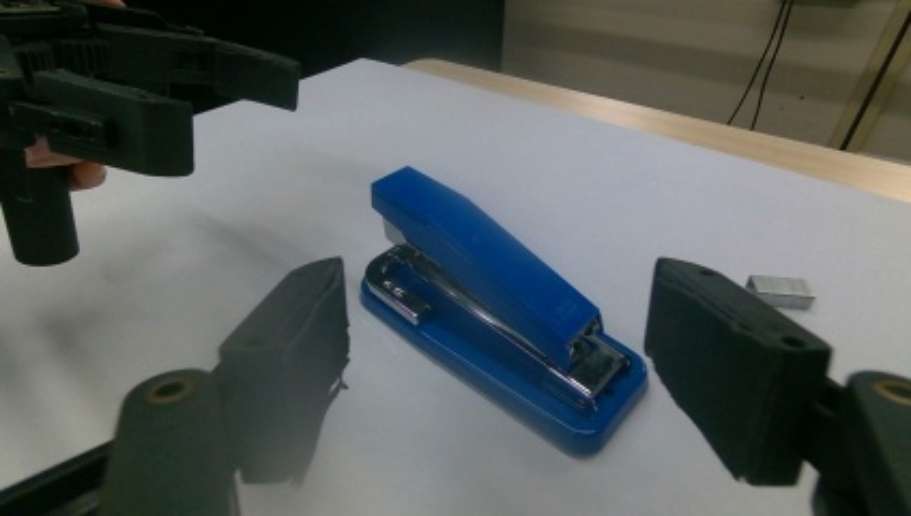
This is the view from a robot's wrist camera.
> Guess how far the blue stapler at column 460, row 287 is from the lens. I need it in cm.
Around 19.8 cm
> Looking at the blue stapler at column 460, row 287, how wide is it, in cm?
Around 5.8 cm
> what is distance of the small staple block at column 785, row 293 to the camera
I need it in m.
Around 0.208 m
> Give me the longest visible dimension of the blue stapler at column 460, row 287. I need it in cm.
Around 12.8 cm
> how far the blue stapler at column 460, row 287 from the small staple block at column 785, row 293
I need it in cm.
Around 14.6 cm
